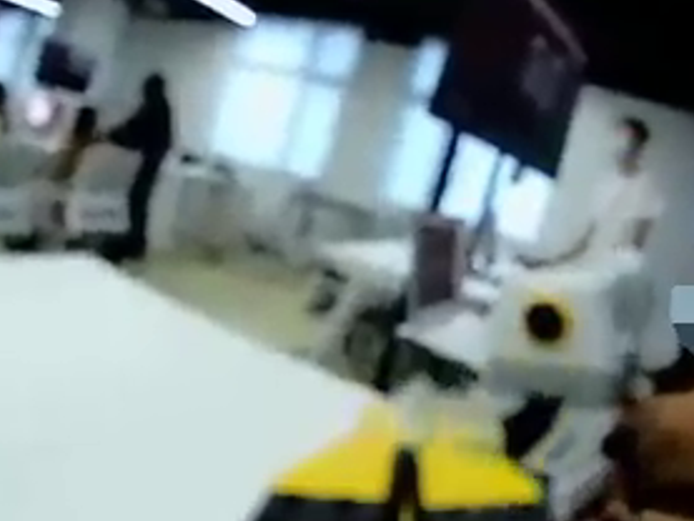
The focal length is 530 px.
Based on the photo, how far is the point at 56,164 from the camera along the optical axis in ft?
9.112

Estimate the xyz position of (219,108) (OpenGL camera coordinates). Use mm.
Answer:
(-1298, 1471, -4977)

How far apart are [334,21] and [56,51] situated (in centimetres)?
267.8

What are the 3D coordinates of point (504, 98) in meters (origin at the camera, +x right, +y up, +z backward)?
(0.304, 0.311, -0.951)

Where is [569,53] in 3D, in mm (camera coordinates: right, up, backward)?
(532, 490, -1108)

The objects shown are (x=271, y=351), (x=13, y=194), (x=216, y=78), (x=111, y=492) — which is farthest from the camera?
(x=216, y=78)

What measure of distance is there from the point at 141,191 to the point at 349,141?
1.967m

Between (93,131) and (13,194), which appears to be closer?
(13,194)

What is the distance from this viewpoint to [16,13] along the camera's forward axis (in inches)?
174.32

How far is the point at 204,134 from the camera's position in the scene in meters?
5.002

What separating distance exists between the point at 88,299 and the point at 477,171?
3.527 meters

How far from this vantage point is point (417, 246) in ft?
3.314

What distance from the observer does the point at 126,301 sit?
1.048 metres

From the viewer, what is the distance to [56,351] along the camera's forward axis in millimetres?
740

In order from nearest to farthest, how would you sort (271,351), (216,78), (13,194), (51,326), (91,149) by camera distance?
(51,326)
(271,351)
(13,194)
(91,149)
(216,78)

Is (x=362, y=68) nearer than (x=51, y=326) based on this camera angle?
No

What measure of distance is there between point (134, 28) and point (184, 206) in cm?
274.6

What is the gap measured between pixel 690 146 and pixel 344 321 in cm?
326.6

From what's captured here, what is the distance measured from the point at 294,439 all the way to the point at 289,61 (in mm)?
4602

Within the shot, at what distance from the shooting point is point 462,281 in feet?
3.996

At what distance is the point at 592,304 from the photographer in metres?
0.227

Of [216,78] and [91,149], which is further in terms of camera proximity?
[216,78]

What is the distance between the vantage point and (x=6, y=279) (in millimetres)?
924
